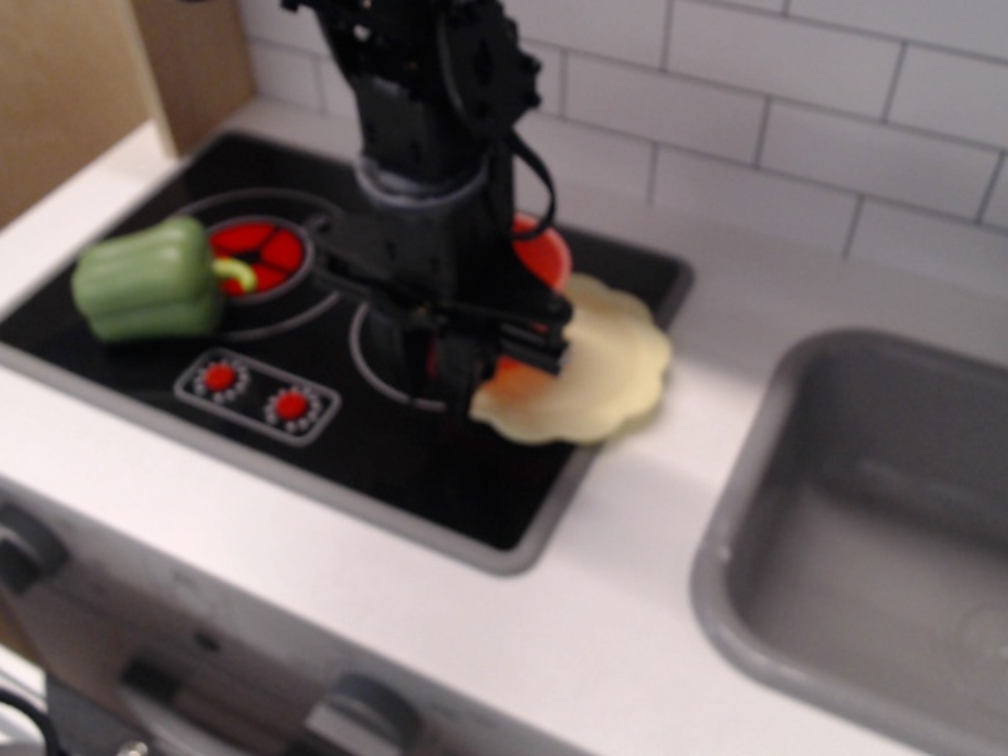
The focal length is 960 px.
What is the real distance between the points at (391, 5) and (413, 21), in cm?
1.0
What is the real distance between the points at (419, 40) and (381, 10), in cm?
2.0
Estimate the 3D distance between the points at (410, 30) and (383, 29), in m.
0.021
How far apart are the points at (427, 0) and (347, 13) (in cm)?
2.7
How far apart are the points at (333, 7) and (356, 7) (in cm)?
0.9
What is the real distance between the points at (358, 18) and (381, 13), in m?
0.008
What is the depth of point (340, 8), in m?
0.205
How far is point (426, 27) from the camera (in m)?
0.231
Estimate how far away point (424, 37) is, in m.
0.233
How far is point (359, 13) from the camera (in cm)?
20.8
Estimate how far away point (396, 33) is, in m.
0.223
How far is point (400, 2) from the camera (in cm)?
21.8
